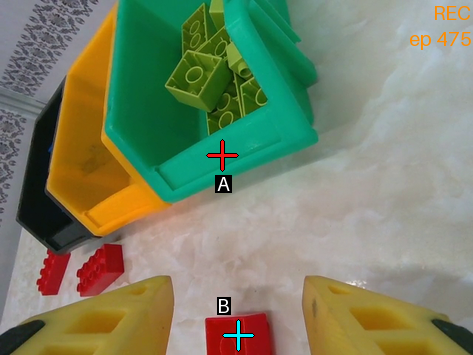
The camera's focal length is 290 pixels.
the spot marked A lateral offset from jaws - left by 0.3 inches
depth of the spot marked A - 6.7 inches
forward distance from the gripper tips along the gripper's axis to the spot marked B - 1.4 inches
